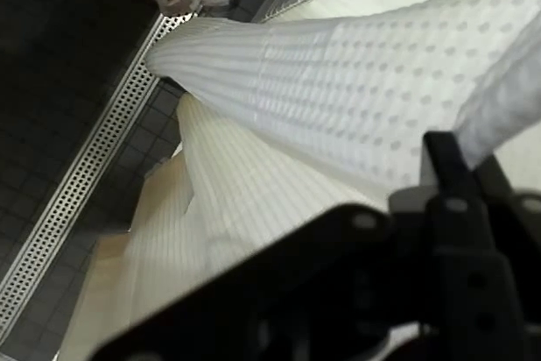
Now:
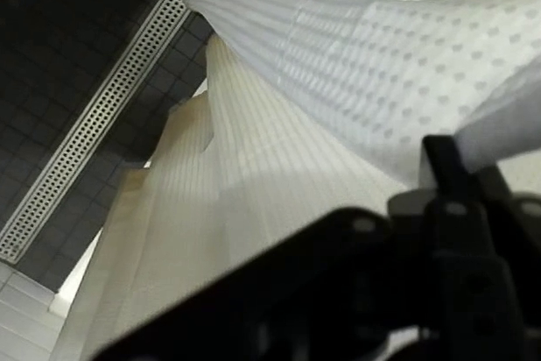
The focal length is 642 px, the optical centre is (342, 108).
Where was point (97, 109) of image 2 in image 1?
[77, 175]
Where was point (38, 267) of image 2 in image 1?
[24, 348]
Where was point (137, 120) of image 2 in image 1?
[118, 183]
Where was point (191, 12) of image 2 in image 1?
[166, 70]
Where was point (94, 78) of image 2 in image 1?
[71, 144]
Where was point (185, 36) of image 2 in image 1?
[161, 94]
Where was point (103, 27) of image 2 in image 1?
[78, 92]
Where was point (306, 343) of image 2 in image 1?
on the gripper
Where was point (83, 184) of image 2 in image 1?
[67, 254]
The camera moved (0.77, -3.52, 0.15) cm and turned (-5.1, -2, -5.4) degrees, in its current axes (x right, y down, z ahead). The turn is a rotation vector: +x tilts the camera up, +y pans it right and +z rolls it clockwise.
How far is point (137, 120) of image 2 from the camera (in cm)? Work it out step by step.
In image 1: (118, 183)
Lens distortion: small
Without the rotation = (118, 183) rotated by (5.1, 2, 5.4) degrees = (141, 105)
Disparity in y = 105 - 120 = -15 px
Pixels from centre = 105 - 108 = -3 px
Depth = (focal length * move down - pixels from centre * move ahead) / disparity = (642 * (-3.52) - (-3) * 0.15) / (-15) = (-2259.84 - (-0.45)) / (-15) = -2259.39 / (-15) = 150.6 cm
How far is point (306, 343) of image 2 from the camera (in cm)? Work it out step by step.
In image 1: it moves with the camera, so can't triangulate
Depth ~ 10.4 cm
